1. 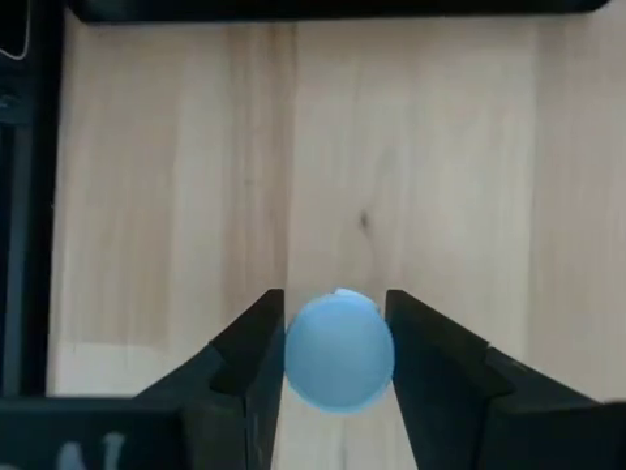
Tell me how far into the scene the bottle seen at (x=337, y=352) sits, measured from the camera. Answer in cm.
The camera is 9.4 centimeters from the bottle seen at (x=337, y=352).
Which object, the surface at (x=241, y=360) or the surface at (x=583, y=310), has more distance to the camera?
The surface at (x=583, y=310) is deeper.
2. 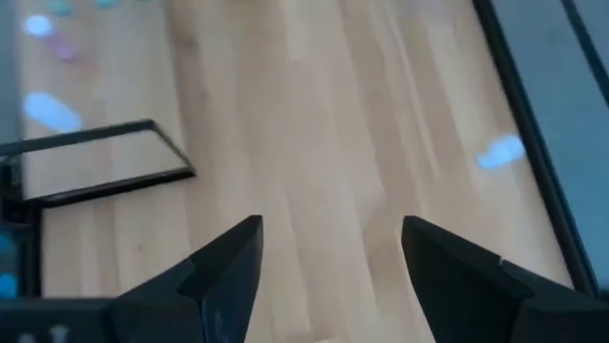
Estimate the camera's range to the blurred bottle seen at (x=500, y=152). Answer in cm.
About 51.1 centimeters.
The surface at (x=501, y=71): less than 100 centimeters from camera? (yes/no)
Yes
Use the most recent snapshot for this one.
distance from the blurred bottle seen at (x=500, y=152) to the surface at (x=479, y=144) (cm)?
It's about 3.5 centimeters.
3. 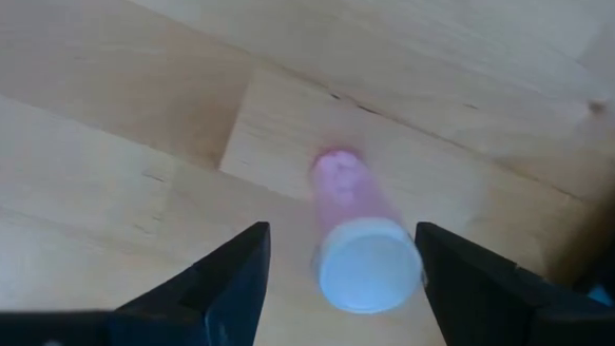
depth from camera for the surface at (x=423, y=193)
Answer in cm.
That's 14.9 centimeters.
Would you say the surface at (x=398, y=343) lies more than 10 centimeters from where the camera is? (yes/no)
Yes
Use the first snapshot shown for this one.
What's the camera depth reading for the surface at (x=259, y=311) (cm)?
Depth: 8.6 centimeters.
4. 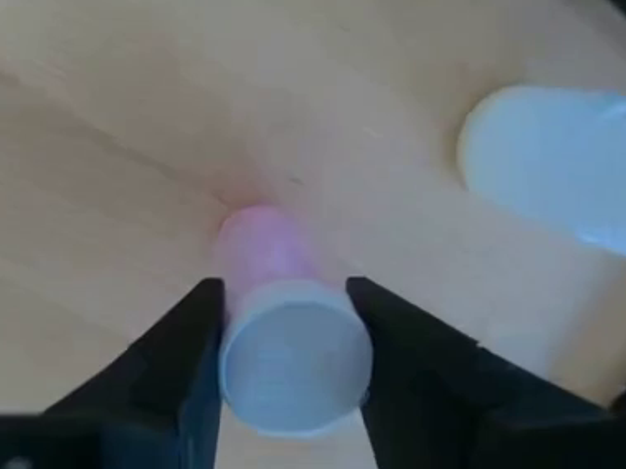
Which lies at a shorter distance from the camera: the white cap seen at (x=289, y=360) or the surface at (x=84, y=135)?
It looks like the white cap seen at (x=289, y=360) is nearer.
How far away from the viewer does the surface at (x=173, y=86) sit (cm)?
13.1 centimeters, roughly.
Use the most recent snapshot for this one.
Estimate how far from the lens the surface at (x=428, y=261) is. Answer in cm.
It's 17.6 centimeters away.
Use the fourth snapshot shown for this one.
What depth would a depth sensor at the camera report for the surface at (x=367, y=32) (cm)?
The camera is 14.5 centimeters from the surface at (x=367, y=32).
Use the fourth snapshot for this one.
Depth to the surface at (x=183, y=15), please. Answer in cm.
About 12.6 centimeters.
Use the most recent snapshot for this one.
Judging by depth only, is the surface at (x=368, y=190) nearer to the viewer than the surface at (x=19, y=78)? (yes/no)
No
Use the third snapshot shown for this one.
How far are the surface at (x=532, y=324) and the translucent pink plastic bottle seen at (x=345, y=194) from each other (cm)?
About 6.0 centimeters apart.
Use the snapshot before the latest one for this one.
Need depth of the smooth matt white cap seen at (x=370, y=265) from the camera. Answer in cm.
Depth: 8.3 centimeters.
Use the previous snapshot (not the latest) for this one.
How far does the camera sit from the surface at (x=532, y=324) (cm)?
5.9 centimeters, roughly.
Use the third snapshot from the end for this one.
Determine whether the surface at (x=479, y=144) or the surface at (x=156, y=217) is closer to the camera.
The surface at (x=156, y=217), by the look of it.
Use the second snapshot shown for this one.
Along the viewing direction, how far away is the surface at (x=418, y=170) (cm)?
It's about 49.3 centimeters away.
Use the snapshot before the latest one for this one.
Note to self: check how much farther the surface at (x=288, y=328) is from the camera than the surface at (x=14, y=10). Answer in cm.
Estimated 6.8 centimeters.
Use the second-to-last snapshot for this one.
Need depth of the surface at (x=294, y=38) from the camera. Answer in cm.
Close to 12.0 centimeters.
